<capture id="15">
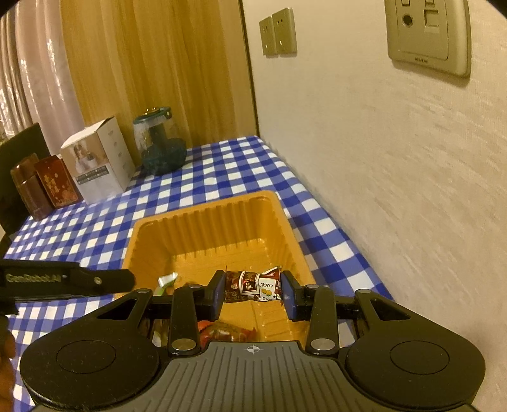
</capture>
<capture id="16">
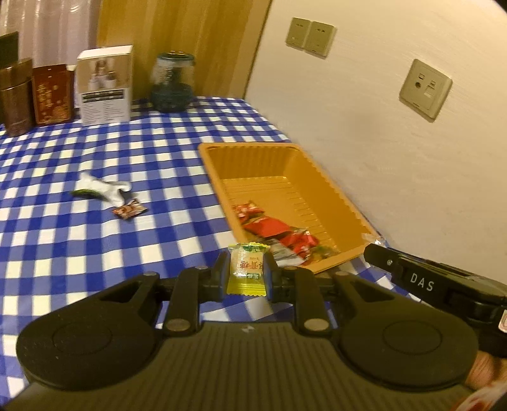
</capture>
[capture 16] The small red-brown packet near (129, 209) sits 13 inches from the camera.
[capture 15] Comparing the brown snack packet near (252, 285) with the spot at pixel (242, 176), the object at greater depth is the spot at pixel (242, 176).
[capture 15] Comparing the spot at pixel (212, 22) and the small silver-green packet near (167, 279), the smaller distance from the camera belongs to the small silver-green packet near (167, 279).
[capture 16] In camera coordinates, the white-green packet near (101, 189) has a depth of 13 inches.
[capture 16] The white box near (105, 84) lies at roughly 17 inches from the camera.
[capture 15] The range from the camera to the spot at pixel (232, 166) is 22 inches.
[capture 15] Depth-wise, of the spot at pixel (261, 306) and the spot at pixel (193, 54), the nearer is the spot at pixel (261, 306).
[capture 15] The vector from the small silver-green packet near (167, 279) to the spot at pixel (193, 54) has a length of 23 inches.
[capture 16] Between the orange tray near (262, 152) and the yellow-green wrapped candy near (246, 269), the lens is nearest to the yellow-green wrapped candy.
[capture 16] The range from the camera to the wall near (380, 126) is 16 inches.
